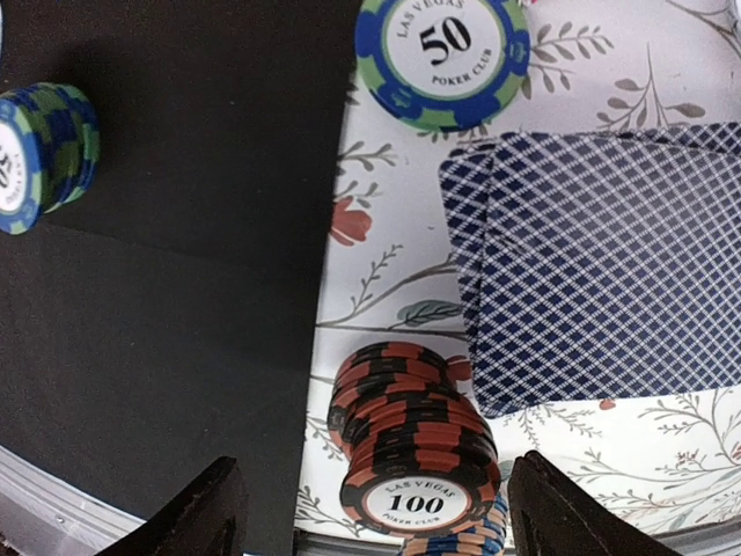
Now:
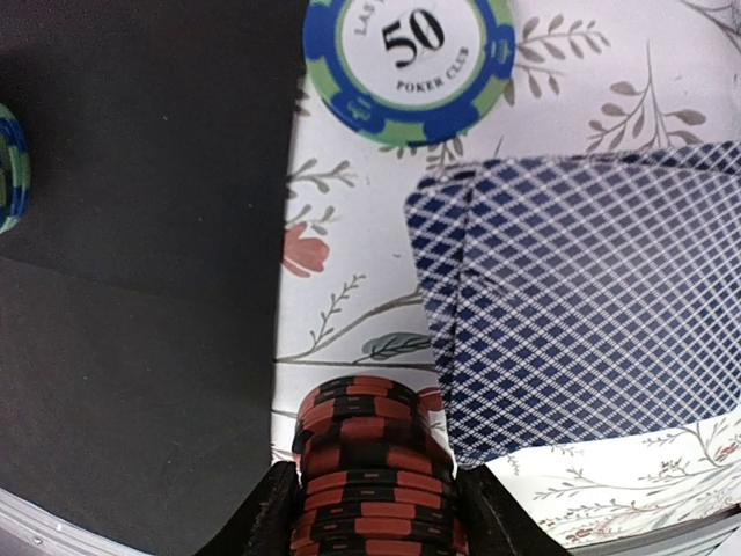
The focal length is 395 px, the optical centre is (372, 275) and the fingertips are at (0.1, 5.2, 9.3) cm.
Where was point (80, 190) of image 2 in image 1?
[147, 164]
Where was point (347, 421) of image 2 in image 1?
[381, 377]
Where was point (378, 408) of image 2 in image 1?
[409, 367]
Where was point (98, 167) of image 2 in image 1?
[165, 144]
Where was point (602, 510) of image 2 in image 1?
[620, 502]
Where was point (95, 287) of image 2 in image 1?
[154, 254]
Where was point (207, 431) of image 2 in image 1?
[246, 397]
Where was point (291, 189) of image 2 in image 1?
[340, 167]
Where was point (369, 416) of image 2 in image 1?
[402, 373]
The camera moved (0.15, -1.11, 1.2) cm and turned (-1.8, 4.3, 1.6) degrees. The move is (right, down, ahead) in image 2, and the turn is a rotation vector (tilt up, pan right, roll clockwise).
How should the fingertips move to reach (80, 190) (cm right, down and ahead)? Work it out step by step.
Match in image 1: (147, 164)
Lens distortion: significant, but it mostly cancels in the depth
With the camera's turn undone = (147, 164) rotated by (1.8, -4.3, -1.6) degrees = (100, 152)
Disparity in y = 152 - 190 = -38 px
Pixels from centre = 152 - 275 = -123 px
Depth = (focal length × move down - pixels from centre × move ahead) / disparity = (395 × (-1.11) - (-123) × 1.2) / (-38) = (-438.45 - (-147.6)) / (-38) = -290.85 / (-38) = 7.7 cm
Right of the camera ≈ -7.2 cm
Down from the camera ≈ -2.1 cm
From the fingertips = (right, down, depth) - fingertips = (-7.2, -2.1, 7.7) - (0.1, 5.2, 9.3) = (-7.3, -7.3, -1.6) cm
If I closed now, would that point be between the fingertips? no
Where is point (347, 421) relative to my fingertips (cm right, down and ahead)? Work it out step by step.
Match in image 1: (381, 377)
Lens distortion: small
With the camera's turn undone = (381, 377) rotated by (1.8, -4.3, -1.6) degrees = (354, 364)
Disparity in y = 364 - 421 = -57 px
Pixels from centre = 364 - 275 = 89 px
Depth = (focal length × move down - pixels from centre × move ahead) / disparity = (395 × (-1.11) - 89 × 1.2) / (-57) = (-438.45 - 106.8) / (-57) = -545.25 / (-57) = 9.6 cm
Right of the camera ≈ -0.6 cm
Down from the camera ≈ 3.7 cm
From the fingertips = (right, down, depth) - fingertips = (-0.6, 3.7, 9.6) - (0.1, 5.2, 9.3) = (-0.7, -1.5, 0.3) cm
If I closed now, would that point be between the fingertips? maybe
